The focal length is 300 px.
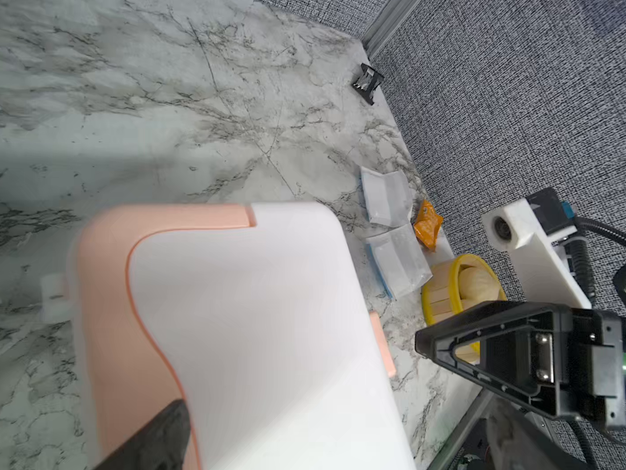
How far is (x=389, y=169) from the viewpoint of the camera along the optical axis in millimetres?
551

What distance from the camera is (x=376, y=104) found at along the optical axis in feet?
2.00

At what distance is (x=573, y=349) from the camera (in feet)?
0.53

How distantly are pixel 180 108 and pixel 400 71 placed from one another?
21.24 inches

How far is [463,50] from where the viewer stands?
1.918 feet

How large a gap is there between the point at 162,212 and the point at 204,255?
0.098 feet

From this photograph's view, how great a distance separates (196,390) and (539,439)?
12.8cm

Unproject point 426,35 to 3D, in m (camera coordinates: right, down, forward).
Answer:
(0.245, -0.397, 0.633)

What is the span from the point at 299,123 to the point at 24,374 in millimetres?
387

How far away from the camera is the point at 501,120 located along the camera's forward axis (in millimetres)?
556

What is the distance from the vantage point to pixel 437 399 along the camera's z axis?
1.376ft

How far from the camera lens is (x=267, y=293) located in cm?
16.8

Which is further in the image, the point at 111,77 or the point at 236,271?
the point at 111,77

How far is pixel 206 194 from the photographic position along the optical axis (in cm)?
33.0

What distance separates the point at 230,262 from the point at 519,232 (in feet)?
0.57

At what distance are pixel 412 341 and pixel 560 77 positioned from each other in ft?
1.58

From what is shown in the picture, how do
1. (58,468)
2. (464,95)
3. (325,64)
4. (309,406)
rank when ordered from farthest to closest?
(464,95), (325,64), (58,468), (309,406)

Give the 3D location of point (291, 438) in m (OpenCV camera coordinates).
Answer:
(-0.010, 0.096, 0.149)

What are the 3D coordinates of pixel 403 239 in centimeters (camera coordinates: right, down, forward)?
(15.0, 0.8, 47.9)

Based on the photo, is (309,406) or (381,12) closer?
(309,406)

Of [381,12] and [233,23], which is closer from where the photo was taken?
[233,23]

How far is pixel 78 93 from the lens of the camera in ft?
0.97

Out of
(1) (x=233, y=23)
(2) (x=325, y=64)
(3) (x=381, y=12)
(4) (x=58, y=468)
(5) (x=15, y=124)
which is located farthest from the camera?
(3) (x=381, y=12)
